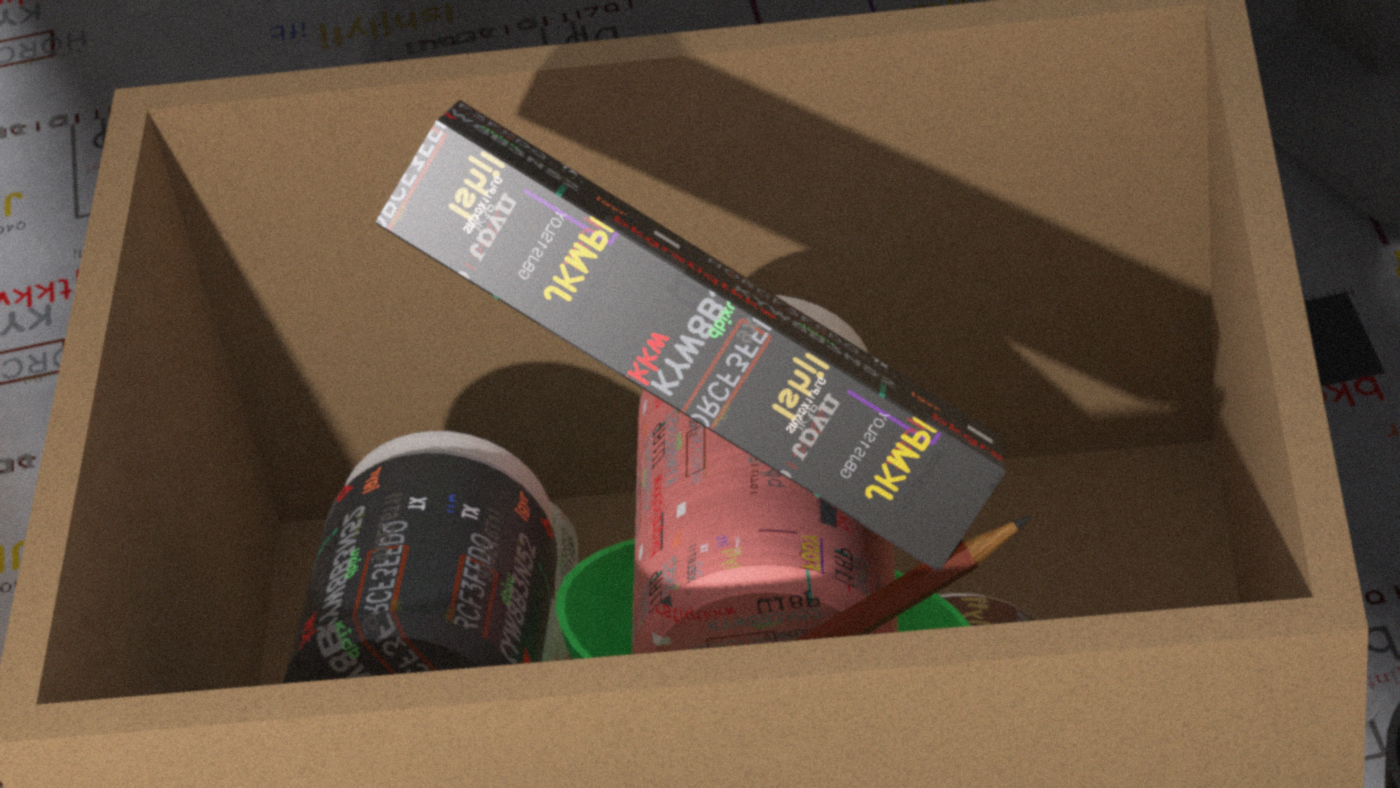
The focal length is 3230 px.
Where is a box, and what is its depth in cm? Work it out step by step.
Pixel: (695, 334)
Endpoints: (413, 159), (979, 510)
Apparent size = sqrt((979 - 413)^2 + (510 - 159)^2) = 666 px
Physical size: about 20.5 cm
Distance from the camera = focal length * physical size / apparent size = 3230 * 20.5 / 666 = 99.4 cm
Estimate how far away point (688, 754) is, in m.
0.946
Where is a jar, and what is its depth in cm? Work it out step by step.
Pixel: (429, 564)
Endpoints: (315, 561), (555, 541)
Apparent size = sqrt((555 - 315)^2 + (561 - 541)^2) = 241 px
Physical size: about 8.4 cm
Distance from the camera = focal length * physical size / apparent size = 3230 * 8.4 / 241 = 112.6 cm
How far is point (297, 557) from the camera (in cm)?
128.1
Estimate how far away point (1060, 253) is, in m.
1.194
